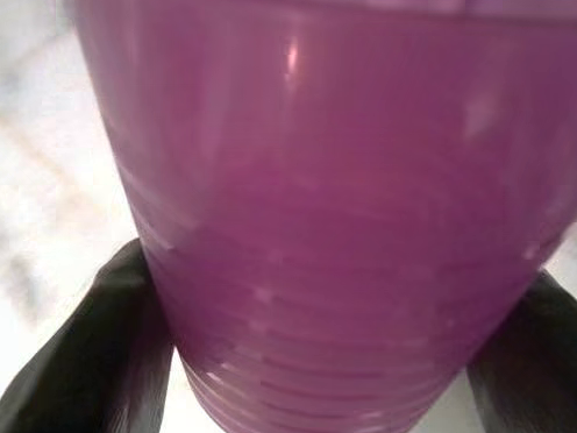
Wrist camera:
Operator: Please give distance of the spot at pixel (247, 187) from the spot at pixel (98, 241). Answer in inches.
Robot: 22.8 in
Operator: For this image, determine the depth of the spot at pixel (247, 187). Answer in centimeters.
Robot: 6.8 cm
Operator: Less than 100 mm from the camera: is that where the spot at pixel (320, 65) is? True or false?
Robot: true
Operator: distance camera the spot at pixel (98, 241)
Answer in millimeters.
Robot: 594 mm
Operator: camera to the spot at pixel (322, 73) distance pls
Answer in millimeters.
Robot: 62 mm
